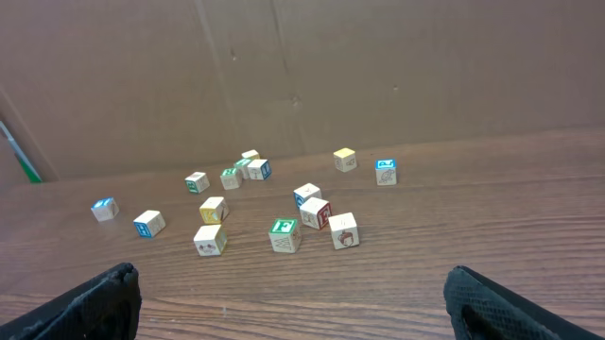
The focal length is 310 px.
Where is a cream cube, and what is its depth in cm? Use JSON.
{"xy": [211, 236], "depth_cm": 40.3}
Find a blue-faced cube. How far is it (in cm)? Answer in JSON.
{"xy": [106, 209], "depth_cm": 56.5}
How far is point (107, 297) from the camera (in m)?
0.076
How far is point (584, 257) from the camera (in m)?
0.294
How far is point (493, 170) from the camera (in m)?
0.459
